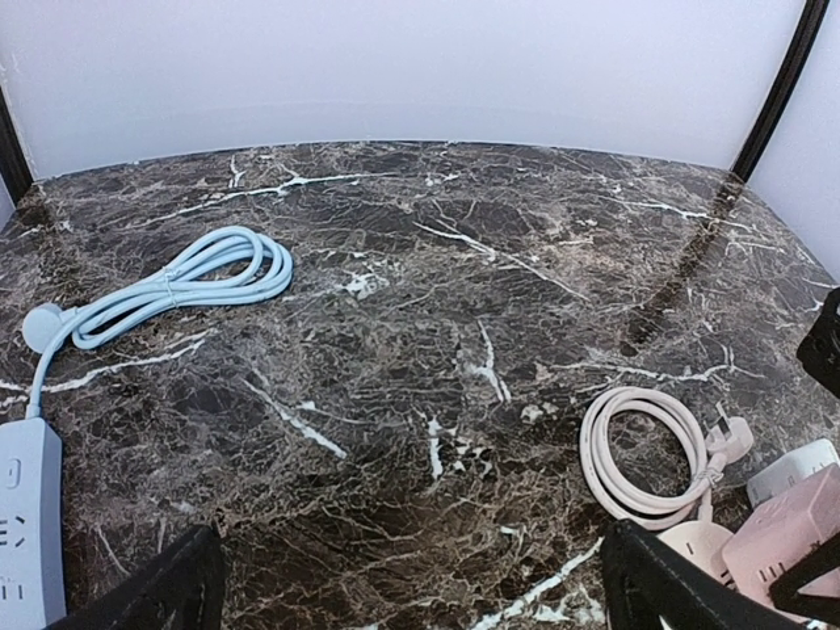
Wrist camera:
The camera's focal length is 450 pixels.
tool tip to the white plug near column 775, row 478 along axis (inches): 3.9
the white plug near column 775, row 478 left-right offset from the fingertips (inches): right by 9.7
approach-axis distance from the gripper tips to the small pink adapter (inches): 1.2
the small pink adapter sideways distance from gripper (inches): right by 6.5
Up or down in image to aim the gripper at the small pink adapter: down
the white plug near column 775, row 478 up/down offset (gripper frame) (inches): down by 4.1
